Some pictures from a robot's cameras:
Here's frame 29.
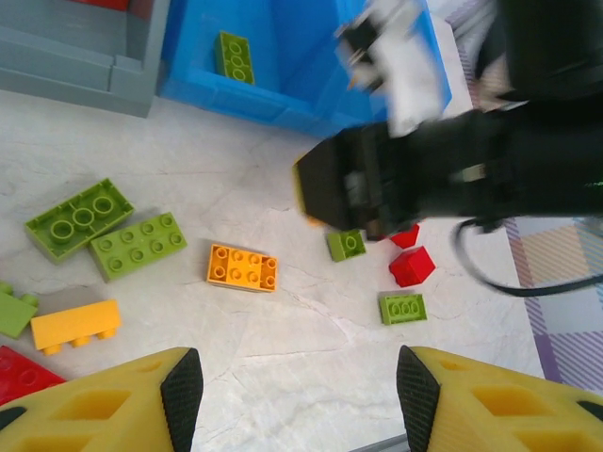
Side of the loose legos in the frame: left.
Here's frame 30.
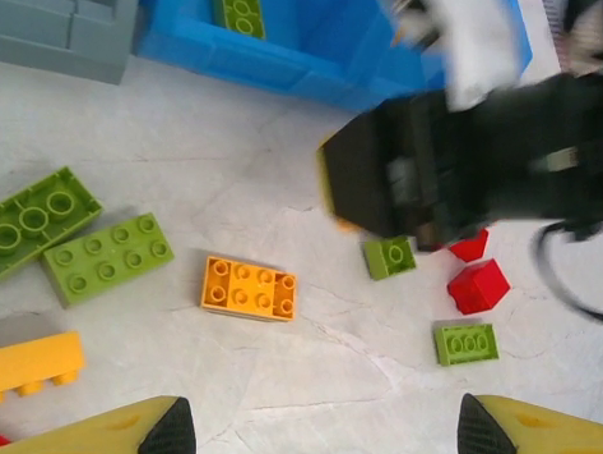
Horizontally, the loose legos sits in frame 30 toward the left.
